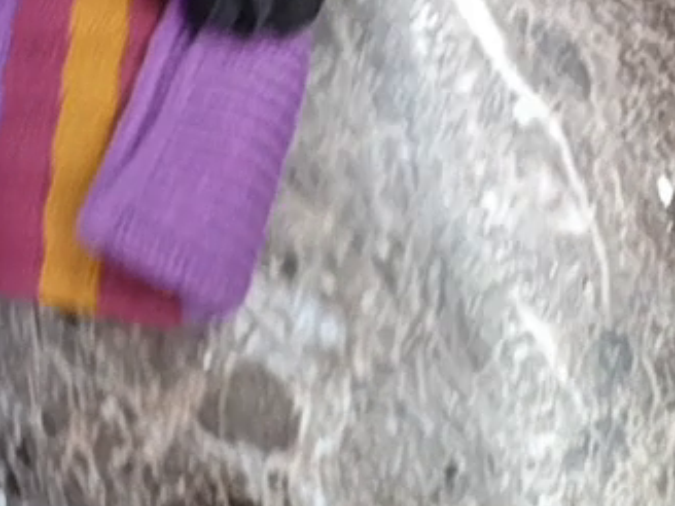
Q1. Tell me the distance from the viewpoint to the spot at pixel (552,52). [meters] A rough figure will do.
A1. 0.13 meters.

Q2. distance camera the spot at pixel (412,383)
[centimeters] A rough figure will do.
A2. 12 centimeters.

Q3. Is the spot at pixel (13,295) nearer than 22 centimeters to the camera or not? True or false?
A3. True.

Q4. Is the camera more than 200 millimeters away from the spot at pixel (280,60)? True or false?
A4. False.

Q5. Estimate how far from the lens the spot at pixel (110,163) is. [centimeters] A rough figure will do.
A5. 10 centimeters.

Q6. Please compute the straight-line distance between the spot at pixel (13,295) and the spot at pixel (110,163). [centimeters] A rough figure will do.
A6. 3 centimeters.

